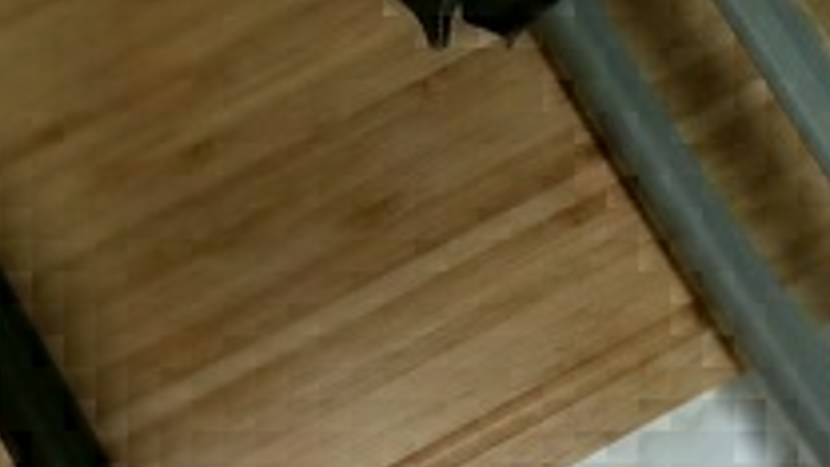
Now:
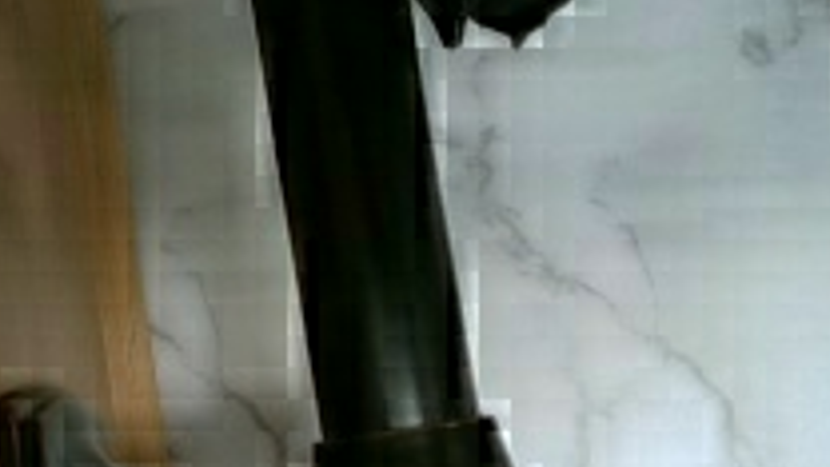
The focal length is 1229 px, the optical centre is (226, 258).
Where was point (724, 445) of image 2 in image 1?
out of view
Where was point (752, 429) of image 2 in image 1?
out of view
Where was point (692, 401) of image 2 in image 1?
out of view
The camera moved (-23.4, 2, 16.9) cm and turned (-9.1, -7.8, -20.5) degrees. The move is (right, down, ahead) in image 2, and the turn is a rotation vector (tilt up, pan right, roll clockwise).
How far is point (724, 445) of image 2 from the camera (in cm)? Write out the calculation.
In image 1: out of view, so can't triangulate
Estimated depth ≈ 25.1 cm
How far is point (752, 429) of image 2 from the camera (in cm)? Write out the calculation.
In image 1: out of view, so can't triangulate
Estimated depth ≈ 25.0 cm
